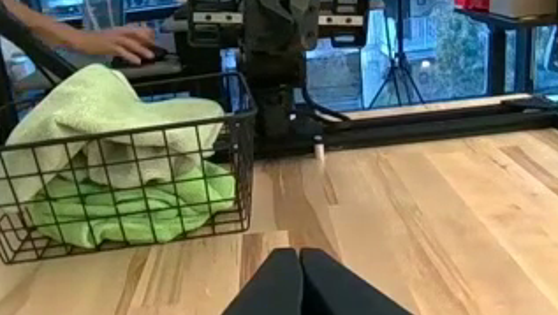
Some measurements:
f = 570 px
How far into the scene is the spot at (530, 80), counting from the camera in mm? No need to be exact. Approximately 3497mm.
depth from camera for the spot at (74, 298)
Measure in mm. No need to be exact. Looks like 462mm.
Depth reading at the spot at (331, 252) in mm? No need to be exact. About 500mm.
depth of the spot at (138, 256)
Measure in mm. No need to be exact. It's about 525mm away.
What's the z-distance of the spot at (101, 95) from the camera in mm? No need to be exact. 512mm from the camera.
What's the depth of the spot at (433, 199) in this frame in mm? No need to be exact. I'd say 585mm.
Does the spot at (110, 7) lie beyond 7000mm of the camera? no
